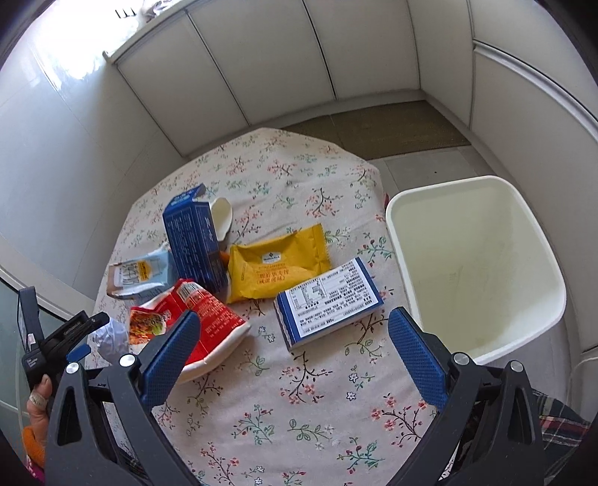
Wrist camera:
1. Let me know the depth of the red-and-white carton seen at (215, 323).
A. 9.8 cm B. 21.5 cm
B
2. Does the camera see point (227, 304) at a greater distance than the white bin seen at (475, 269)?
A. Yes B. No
B
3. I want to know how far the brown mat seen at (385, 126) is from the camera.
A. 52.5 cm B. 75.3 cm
B
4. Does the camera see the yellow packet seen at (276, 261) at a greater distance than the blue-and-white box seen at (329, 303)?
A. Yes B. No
A
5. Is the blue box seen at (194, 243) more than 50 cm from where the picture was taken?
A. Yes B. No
B
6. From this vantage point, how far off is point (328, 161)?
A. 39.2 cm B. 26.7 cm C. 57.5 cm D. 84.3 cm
A
